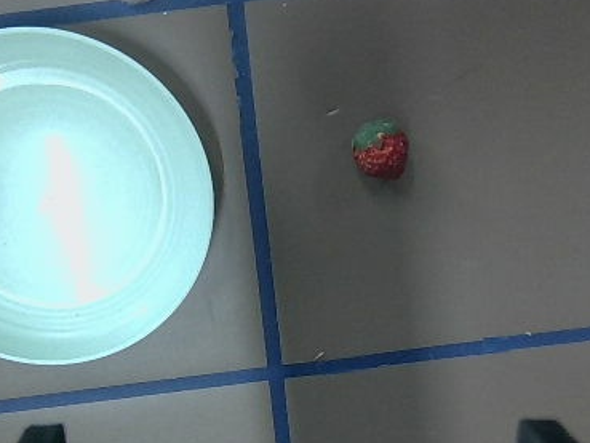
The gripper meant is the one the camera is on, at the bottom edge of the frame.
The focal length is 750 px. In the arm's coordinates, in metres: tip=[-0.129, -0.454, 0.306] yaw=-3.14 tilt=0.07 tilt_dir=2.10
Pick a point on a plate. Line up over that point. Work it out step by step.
Plate: at (40, 186)
Where the gripper would land: (247, 185)
Gap right in the image ≈ -0.124 m
Gap up in the image ≈ 0.003 m
Image right, in the arm's axes = (cos(yaw), sin(yaw)) = (cos(-3.14), sin(-3.14)) = (-1.000, -0.002)
Image up, in the arm's axes = (-sin(yaw), cos(yaw)) = (0.002, -1.000)
Move = gap right × image right + gap up × image up = -0.124 × (-1.000, -0.002) + 0.003 × (0.002, -1.000) = (0.124, -0.003) m
Goal = tip + move = (-0.129, -0.454) + (0.124, -0.003) = (-0.005, -0.457) m
Distance to move = √(0.124² + (-0.003)²) = 0.124 m
Lined up before the move (within 0.02 m)? 0.124 ≥ 0.02, so no
